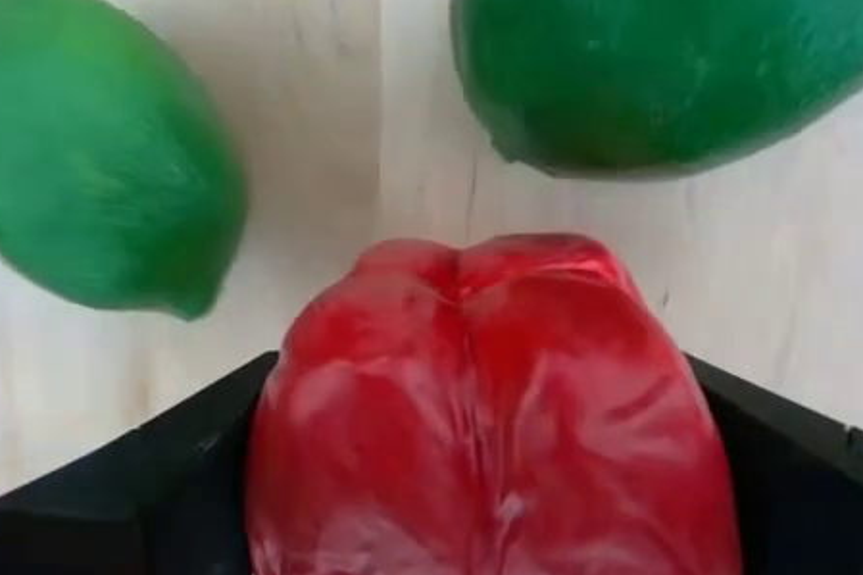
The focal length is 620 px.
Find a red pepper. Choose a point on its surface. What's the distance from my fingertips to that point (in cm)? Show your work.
Where the fingertips would meet: at (463, 372), depth ~ 10.9 cm
Red pepper: at (489, 474), depth ~ 6.9 cm
Ahead = object depth - fingertip depth = 6.9 - 10.9 = -4.0 cm
Right of the fingertips ~ -0.1 cm
Down from the fingertips ~ 0.5 cm
Straight-line distance = sqrt(ahead**2 + right**2 + down**2) = sqrt((-4.0)**2 + (-0.1)**2 + 0.5**2) = 4.0 cm
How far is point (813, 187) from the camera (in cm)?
13.1
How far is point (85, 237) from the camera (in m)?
0.106
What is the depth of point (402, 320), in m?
0.078
